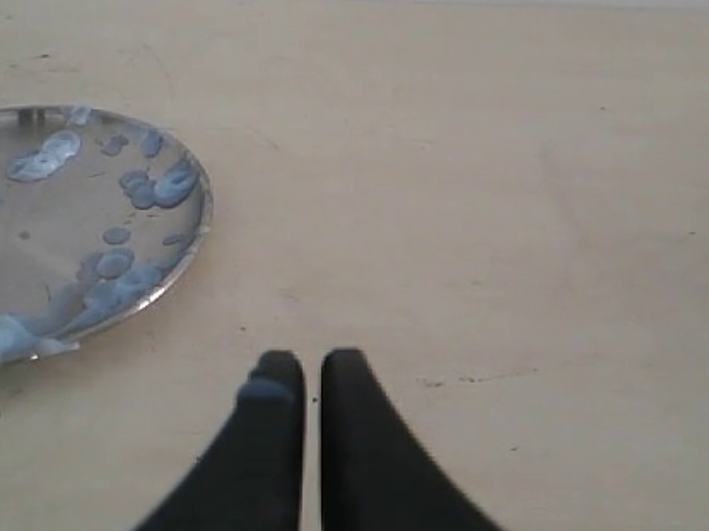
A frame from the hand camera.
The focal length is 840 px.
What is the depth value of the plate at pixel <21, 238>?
415 mm
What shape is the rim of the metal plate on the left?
The rim is rounded, like part of a circle.
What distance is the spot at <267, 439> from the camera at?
92 mm
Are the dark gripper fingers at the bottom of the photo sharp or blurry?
The gripper fingers look blurry.
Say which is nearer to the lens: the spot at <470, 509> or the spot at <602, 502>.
the spot at <470, 509>
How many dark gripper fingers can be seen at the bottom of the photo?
There are two dark gripper fingers.
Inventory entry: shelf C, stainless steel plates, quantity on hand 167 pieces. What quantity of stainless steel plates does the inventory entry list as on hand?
167 pieces
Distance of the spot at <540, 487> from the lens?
322 mm
